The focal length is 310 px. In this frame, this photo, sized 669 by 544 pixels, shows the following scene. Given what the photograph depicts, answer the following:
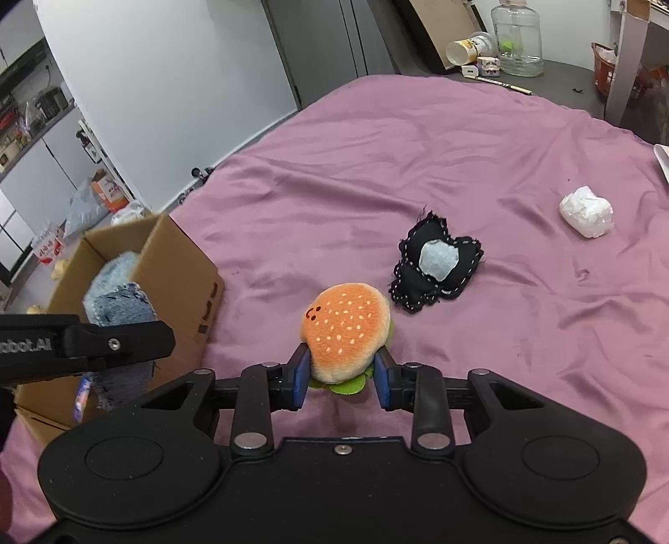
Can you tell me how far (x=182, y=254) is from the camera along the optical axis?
215 millimetres

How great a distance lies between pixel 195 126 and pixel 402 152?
1.188 m

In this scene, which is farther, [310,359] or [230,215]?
[230,215]

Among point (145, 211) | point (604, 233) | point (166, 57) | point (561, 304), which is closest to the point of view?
point (561, 304)

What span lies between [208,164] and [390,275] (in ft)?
4.350

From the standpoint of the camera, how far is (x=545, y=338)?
0.164 m

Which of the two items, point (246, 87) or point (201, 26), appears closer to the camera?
point (201, 26)

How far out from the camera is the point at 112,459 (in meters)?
0.040

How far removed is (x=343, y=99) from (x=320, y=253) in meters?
0.334

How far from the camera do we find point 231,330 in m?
0.244

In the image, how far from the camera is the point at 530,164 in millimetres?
270

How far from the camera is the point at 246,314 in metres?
0.249

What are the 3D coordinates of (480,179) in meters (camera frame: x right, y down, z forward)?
(0.133, -0.094, 0.272)

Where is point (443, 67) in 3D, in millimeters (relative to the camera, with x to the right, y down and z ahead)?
(223, -459, 551)

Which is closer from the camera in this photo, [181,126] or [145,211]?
[181,126]

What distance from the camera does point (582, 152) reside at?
0.258 metres

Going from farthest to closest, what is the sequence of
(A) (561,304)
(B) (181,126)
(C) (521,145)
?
(B) (181,126)
(C) (521,145)
(A) (561,304)

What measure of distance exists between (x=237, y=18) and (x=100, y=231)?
4.427 ft

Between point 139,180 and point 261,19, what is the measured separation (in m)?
0.927

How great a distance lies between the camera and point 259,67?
1.201 m

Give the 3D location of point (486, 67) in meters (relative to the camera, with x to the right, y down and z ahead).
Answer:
(0.312, -0.454, 0.516)

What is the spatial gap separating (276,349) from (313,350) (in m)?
0.098

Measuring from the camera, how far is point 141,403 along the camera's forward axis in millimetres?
66
